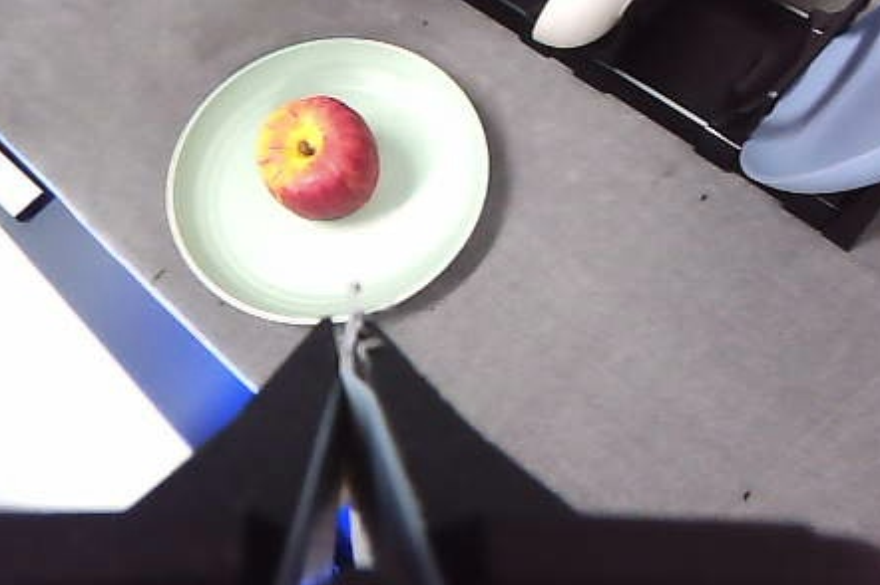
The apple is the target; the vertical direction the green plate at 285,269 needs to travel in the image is up.
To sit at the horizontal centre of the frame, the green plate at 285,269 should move right.
